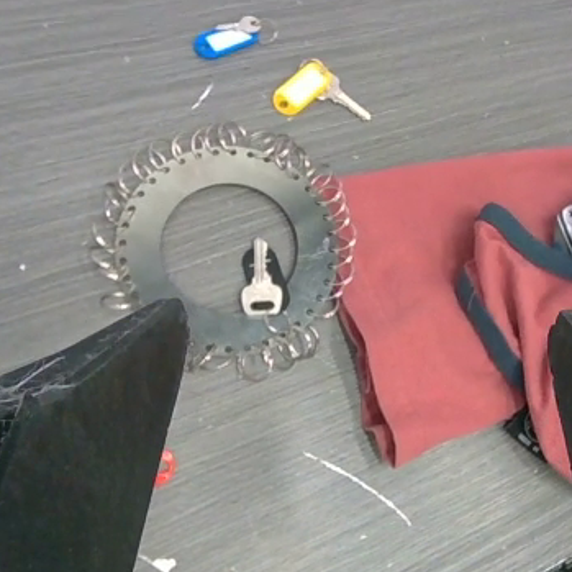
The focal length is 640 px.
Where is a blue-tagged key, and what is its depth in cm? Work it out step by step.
Location: (228, 38)
Edge pixels: (196, 50), (260, 26)
Size in pixels = √((260 − 196)² + (50 − 26)²) = 68 px
True size ≈ 5.0 cm
Depth = focal length × true size / size in pixels = 640 × 5.0 / 68 = 47.1 cm
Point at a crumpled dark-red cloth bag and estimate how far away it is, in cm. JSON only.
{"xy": [507, 290], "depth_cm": 41.6}
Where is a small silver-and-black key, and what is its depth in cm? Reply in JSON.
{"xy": [259, 282], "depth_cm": 40.7}
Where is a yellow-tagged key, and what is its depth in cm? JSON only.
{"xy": [302, 90], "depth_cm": 45.5}
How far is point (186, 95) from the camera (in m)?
0.437
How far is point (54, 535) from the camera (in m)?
0.089
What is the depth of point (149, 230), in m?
0.401
